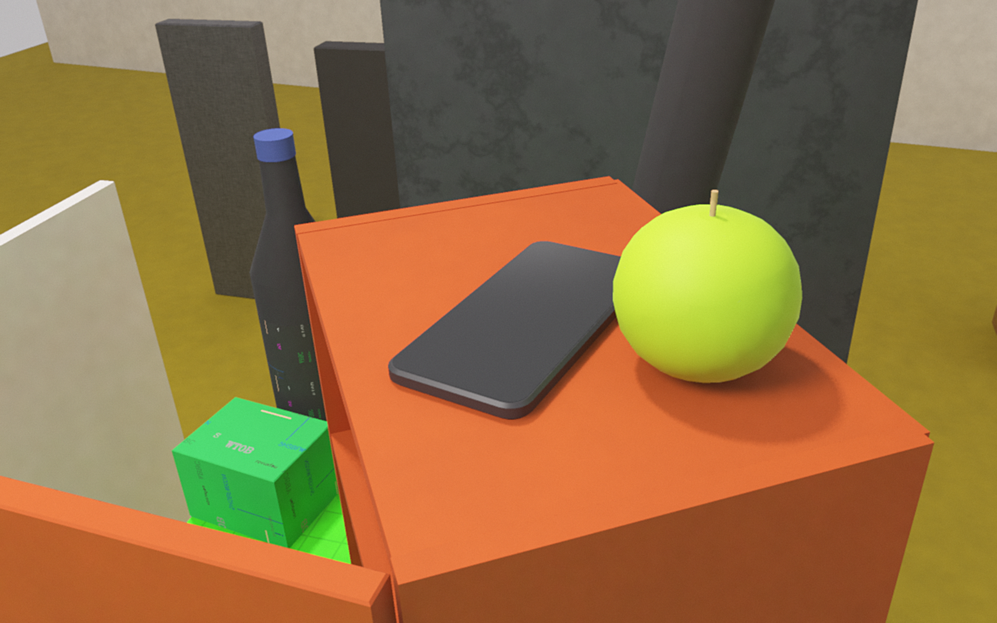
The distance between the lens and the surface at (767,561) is 0.326 meters.
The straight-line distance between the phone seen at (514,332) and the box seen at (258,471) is 0.371 meters.
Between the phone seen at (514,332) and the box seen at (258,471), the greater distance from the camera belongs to the box.
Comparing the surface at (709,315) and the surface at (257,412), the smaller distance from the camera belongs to the surface at (709,315).
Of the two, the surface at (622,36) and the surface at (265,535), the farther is the surface at (622,36).
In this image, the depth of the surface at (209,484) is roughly 0.708 meters.
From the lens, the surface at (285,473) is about 0.682 meters away.
